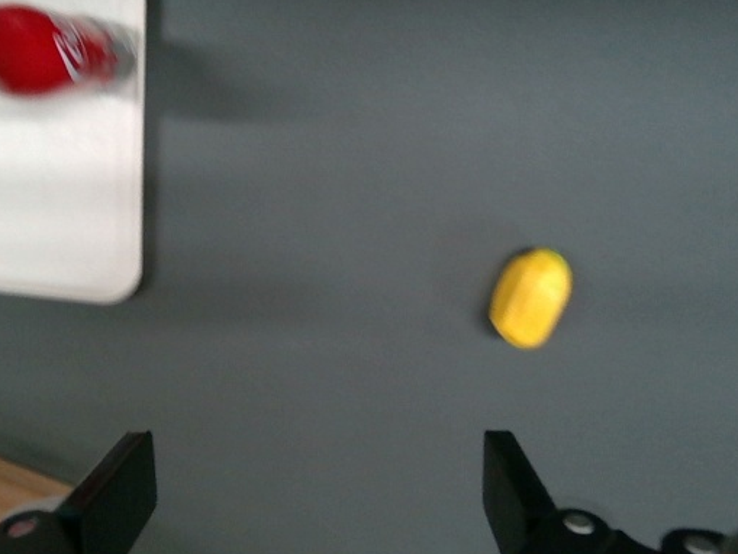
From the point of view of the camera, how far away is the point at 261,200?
1.442 ft

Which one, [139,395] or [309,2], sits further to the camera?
[139,395]

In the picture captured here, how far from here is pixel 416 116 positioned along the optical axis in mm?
425

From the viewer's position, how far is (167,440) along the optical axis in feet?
1.682

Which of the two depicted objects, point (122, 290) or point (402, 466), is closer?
point (122, 290)

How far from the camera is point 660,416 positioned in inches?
21.27

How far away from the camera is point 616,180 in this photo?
45.4 cm

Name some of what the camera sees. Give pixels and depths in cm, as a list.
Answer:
- tray [7, 206]: 42.5 cm
- coke bottle [16, 48]: 27.1 cm

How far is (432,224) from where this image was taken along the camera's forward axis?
45.6cm

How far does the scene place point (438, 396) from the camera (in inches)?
20.27

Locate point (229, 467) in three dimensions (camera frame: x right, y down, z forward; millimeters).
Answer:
(-131, 179, 528)

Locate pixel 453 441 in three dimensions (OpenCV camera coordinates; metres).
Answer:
(0.078, 0.154, 0.534)

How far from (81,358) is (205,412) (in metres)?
0.117

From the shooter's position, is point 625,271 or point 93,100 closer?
point 93,100

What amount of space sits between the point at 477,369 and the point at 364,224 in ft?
0.557

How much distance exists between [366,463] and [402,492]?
50 millimetres

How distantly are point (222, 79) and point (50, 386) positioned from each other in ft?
1.018

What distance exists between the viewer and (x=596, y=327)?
50.1 centimetres
